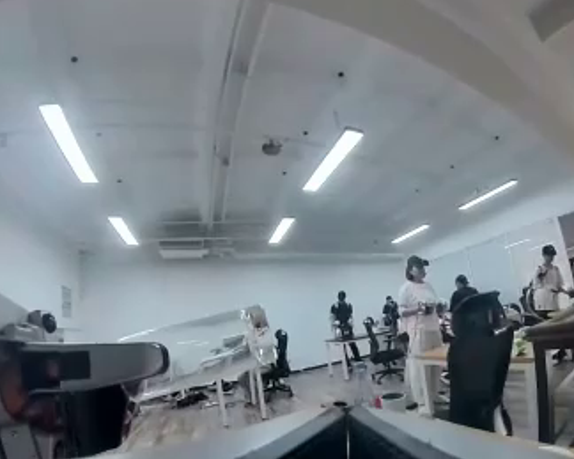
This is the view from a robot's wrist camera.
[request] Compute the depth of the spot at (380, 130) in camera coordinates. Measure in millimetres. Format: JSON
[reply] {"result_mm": 3490}
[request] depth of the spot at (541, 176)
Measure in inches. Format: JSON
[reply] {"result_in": 138.7}
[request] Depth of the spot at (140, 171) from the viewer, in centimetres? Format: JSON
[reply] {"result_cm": 372.3}
